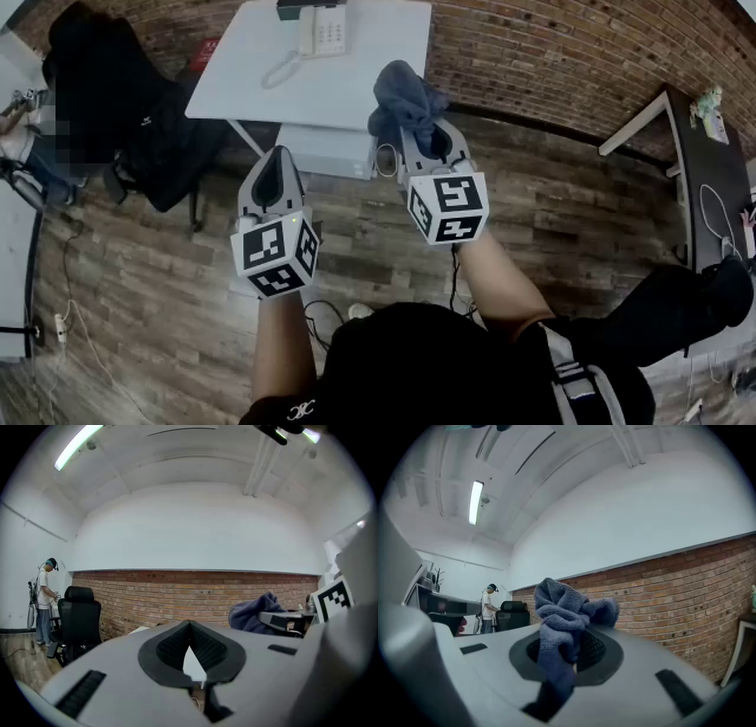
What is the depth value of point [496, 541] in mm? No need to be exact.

2663

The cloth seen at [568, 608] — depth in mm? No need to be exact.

79

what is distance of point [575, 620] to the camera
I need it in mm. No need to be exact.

74

